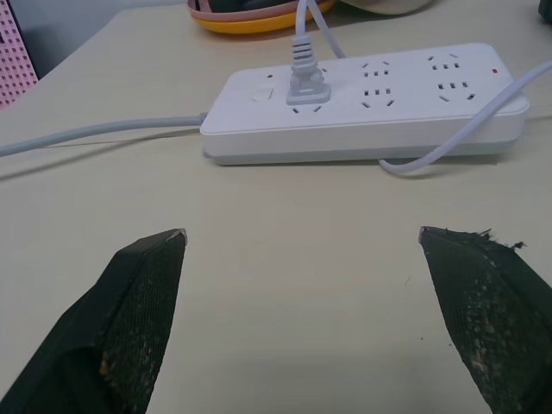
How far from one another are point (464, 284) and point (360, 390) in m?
0.057

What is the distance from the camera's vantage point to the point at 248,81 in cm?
25.6

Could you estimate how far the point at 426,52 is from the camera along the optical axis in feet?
0.781

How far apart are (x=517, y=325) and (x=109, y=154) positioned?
10.99 inches

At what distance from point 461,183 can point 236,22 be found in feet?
1.043

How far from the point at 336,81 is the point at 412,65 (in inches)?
2.09

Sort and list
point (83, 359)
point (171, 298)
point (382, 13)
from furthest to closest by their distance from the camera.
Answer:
point (382, 13) > point (171, 298) > point (83, 359)

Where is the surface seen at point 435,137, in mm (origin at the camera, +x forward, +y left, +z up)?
(192, -91, 40)

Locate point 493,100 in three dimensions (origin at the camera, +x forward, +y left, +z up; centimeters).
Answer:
(17.9, -11.6, 5.8)

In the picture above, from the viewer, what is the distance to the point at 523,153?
20.2cm

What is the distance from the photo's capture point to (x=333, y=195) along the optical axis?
0.665 feet

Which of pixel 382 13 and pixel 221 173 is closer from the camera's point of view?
pixel 221 173

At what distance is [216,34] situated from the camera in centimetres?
44.0

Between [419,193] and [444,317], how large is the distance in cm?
11.8

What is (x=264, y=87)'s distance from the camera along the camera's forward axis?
24.4 cm

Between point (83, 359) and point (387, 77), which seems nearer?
point (83, 359)

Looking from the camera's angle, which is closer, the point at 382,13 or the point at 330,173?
the point at 330,173

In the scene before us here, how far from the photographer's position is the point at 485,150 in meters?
0.194

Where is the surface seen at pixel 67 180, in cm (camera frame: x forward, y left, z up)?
(25.3, 15.7, 2.1)

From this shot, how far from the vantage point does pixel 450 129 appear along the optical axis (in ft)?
0.617

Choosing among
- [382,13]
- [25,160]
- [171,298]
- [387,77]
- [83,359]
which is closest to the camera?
[83,359]

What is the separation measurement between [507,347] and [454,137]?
0.469ft

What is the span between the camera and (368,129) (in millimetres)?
197
